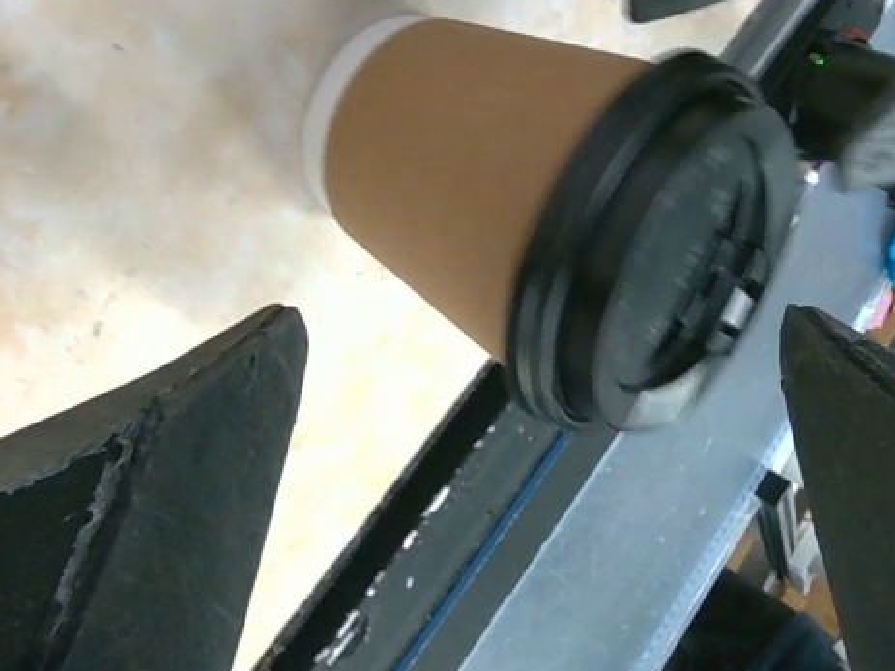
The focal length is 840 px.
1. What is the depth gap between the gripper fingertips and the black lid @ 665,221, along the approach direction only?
2.2 centimeters or so.
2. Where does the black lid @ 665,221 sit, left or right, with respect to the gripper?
Right!
